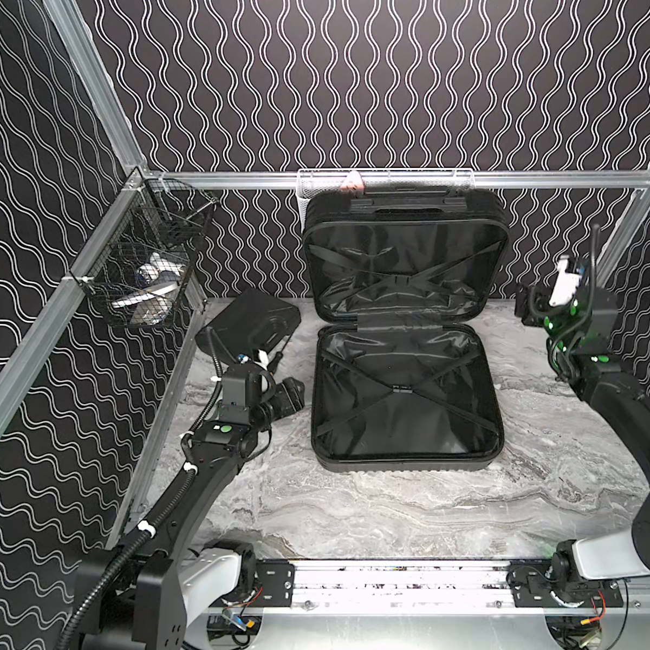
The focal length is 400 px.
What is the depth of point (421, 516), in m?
0.84
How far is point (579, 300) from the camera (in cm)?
61.8
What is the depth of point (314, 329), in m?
1.15
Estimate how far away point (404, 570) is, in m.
0.78
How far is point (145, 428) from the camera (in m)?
0.99
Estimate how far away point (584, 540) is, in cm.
65.0
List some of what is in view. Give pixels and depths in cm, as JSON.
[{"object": "silver items in basket", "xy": [152, 299], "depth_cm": 74.9}, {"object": "black wire basket", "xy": [136, 271], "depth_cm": 85.5}, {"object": "aluminium base rail", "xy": [454, 586], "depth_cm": 76.9}]
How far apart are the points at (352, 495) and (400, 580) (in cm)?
18.4
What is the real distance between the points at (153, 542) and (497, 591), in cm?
63.0
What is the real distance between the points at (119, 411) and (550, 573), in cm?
93.1
